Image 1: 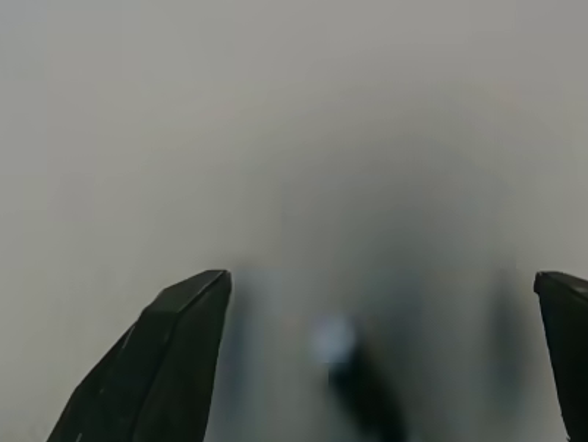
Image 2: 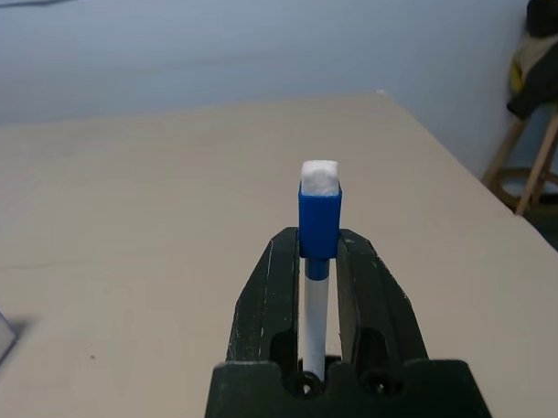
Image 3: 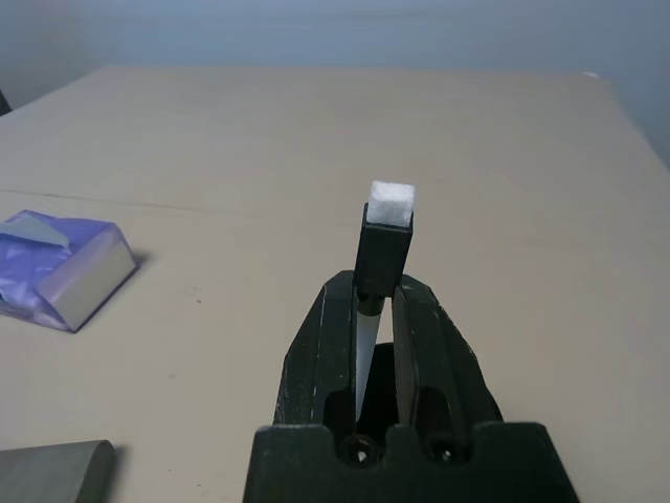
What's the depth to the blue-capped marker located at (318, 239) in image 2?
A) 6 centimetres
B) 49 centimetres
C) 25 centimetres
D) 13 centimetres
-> D
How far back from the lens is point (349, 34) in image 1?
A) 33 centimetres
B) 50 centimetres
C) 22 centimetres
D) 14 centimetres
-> D
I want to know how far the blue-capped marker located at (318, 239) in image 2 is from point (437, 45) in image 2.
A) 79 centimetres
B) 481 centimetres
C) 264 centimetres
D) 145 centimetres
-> D
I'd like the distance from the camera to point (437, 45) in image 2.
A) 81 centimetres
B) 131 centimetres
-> B
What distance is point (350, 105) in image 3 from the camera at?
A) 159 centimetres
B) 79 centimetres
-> B
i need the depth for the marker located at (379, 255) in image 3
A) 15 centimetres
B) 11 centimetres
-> B
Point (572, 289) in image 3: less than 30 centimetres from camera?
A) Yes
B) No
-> B
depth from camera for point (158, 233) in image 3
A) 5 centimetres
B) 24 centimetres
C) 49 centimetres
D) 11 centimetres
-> C
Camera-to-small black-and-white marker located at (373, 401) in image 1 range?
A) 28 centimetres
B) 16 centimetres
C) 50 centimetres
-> B
